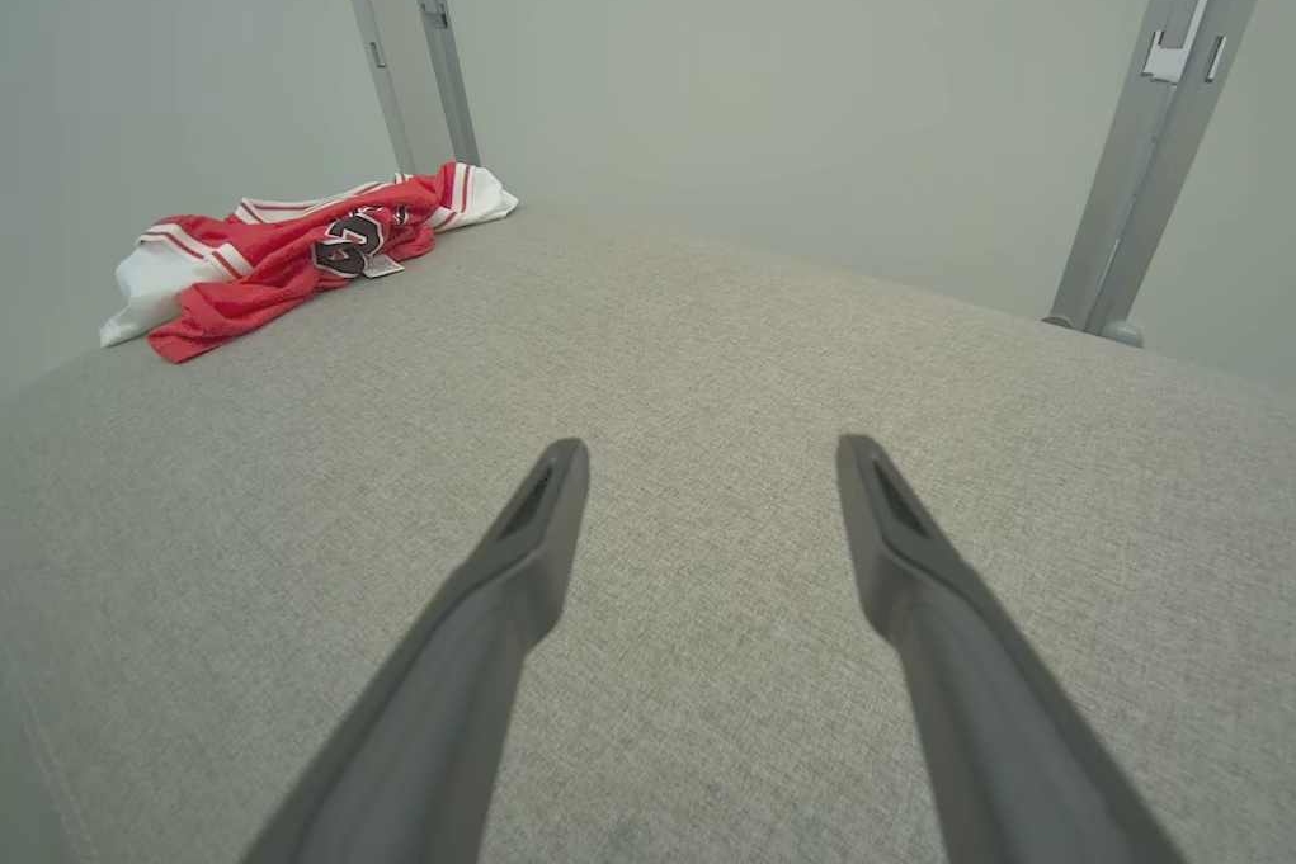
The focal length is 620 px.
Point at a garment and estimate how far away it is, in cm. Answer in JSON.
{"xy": [235, 269], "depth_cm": 38.8}
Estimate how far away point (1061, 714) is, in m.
0.061
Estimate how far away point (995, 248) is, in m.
0.609
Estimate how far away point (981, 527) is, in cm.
22.0
